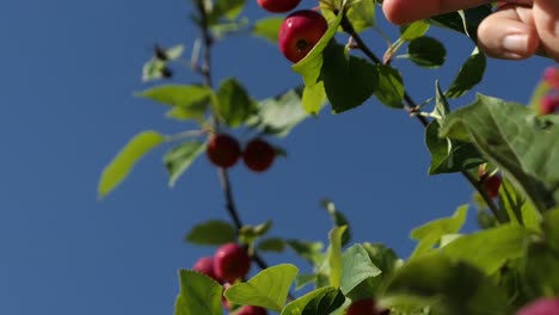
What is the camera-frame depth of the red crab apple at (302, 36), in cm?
65.2
